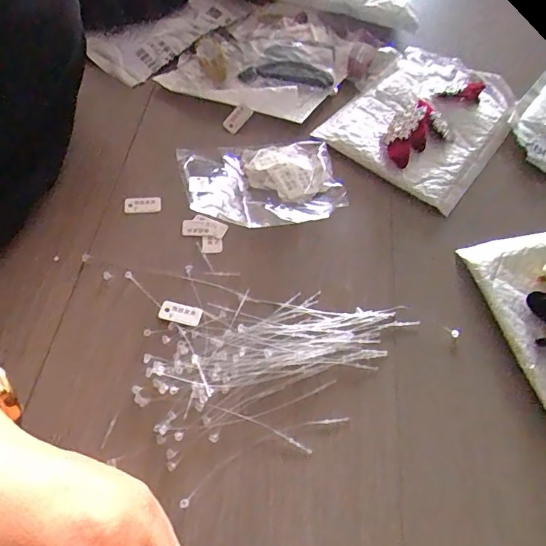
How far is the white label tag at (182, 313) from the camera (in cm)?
28.3
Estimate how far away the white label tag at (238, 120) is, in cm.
37.4
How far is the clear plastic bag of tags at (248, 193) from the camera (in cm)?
33.0
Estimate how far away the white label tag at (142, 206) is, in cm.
32.8
